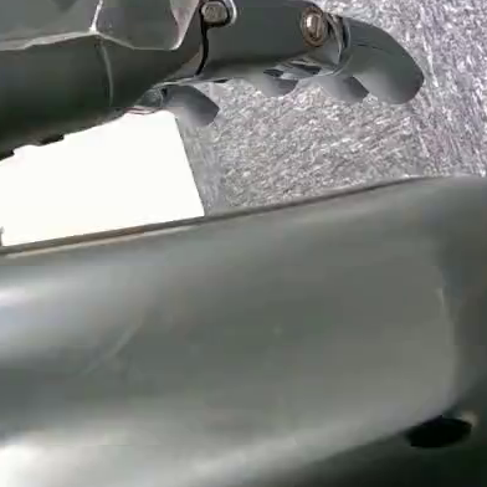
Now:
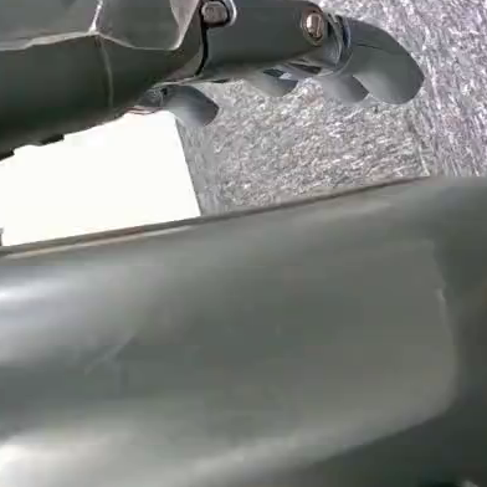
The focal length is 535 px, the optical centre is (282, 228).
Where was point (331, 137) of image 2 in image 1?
[329, 120]
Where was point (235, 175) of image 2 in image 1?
[235, 164]
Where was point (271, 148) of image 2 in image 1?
[270, 134]
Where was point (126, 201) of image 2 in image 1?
[127, 194]
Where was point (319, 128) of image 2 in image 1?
[317, 112]
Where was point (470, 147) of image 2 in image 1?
[469, 124]
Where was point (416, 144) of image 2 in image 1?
[415, 124]
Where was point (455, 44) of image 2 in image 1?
[450, 20]
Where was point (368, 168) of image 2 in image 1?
[367, 150]
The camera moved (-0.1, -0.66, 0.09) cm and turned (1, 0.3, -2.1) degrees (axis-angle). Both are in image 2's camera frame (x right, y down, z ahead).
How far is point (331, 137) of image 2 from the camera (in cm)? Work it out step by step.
Match in image 1: (329, 120)
Lens distortion: small
With the camera's turn undone = (329, 120) rotated by (-1, -0.3, 2.1) degrees = (330, 131)
Shift in y = 131 - 137 = -6 px, too small to triangulate
Estimated depth ≈ 71.9 cm
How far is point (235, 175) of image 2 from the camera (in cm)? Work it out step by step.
Match in image 1: (235, 164)
Lens distortion: small
With the camera's turn undone = (235, 164) rotated by (-1, -0.3, 2.1) degrees = (234, 172)
Shift in y = 172 - 175 = -3 px, too small to triangulate
Estimated depth ≈ 91.3 cm
